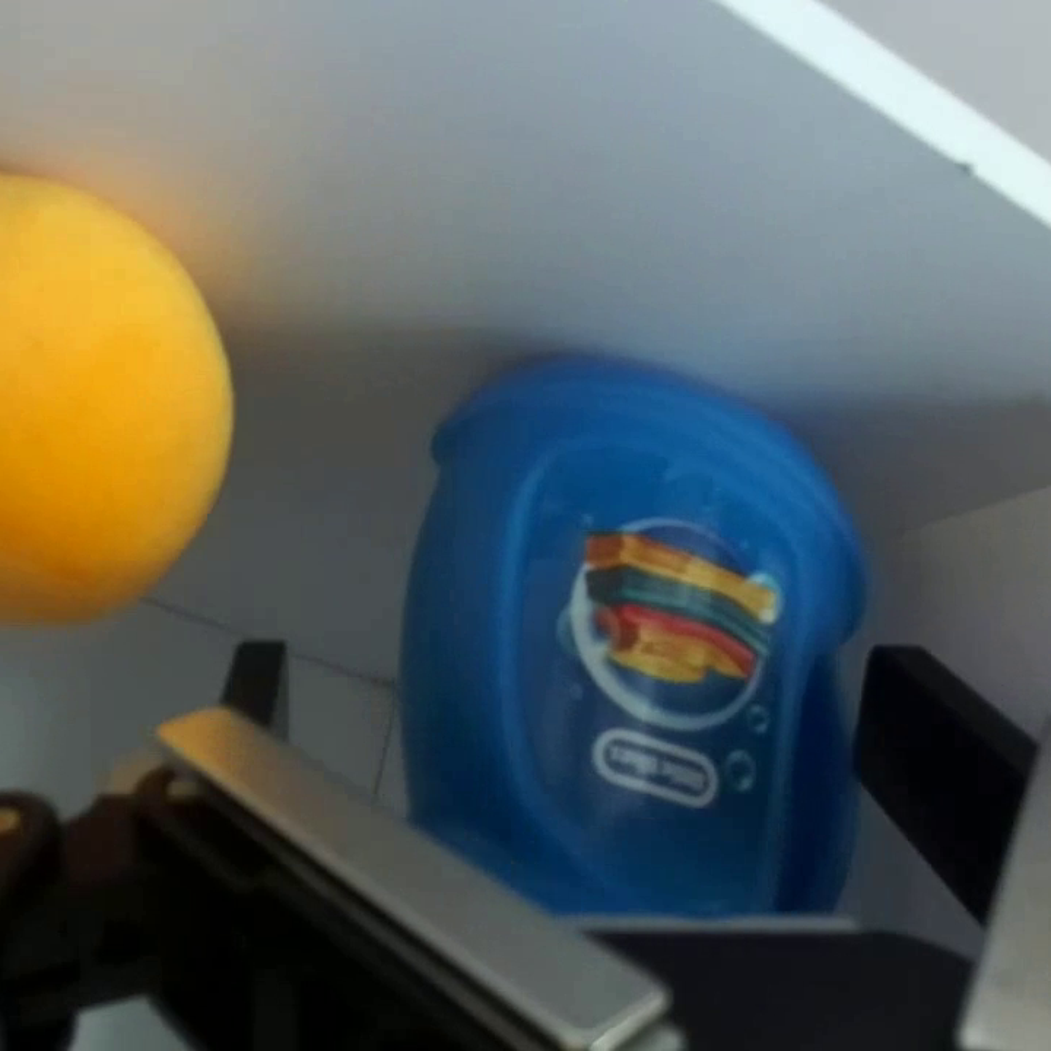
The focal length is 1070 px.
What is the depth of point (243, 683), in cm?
13.8
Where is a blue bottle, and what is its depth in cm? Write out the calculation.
Location: (634, 610)
Endpoints: (404, 628), (839, 647)
Span in the image = √((839 - 404)² + (647 - 628)²) = 435 px
Real span ≈ 6.4 cm
Distance from the camera = focal length × real span / span in the image = 1070 × 6.4 / 435 = 15.7 cm
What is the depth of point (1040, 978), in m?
0.08
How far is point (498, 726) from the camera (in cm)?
14.0
